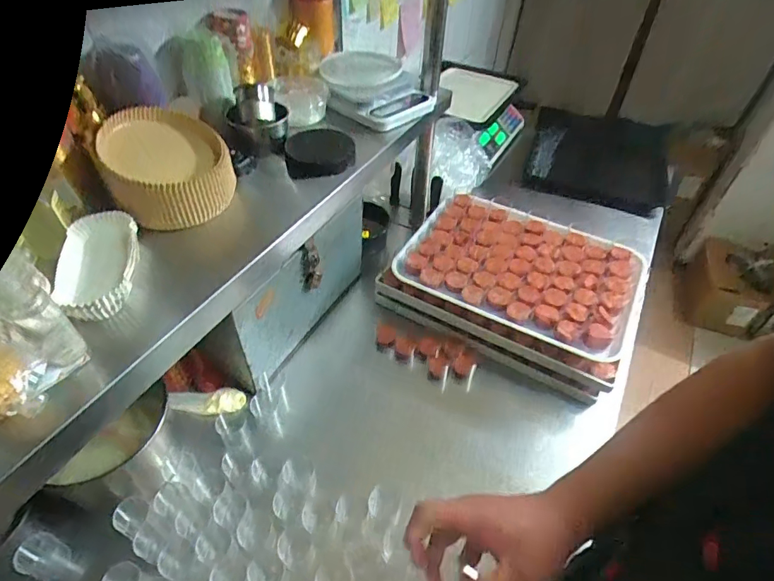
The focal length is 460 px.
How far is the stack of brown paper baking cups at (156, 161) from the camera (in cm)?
59.7
